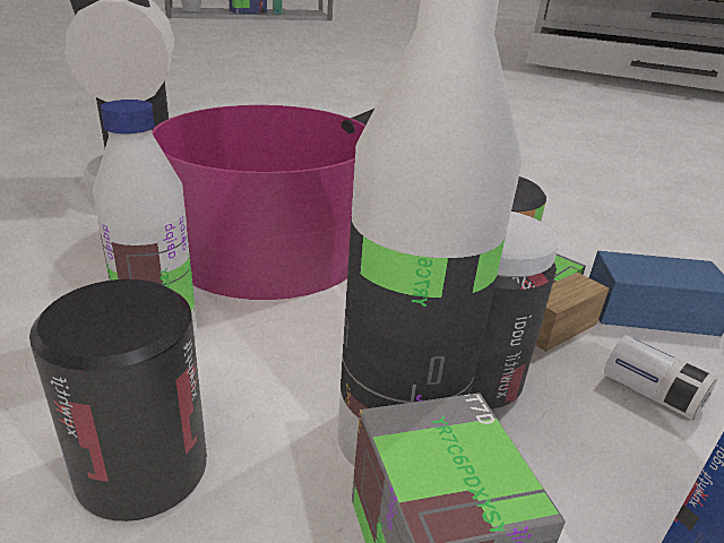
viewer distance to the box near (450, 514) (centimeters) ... 23
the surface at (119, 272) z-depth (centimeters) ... 38
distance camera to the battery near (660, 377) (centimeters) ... 39
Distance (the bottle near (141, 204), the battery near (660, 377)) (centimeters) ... 36
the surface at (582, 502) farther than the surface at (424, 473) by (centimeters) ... 8
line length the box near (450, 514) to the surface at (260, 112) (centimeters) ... 47
